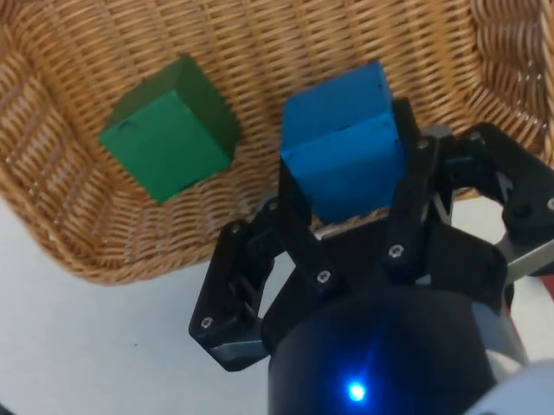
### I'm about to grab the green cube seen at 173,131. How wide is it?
I'd estimate 2.7 inches.

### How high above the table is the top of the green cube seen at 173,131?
It reaches 2.6 inches.

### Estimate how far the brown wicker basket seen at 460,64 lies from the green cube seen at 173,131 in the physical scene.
6.4 inches

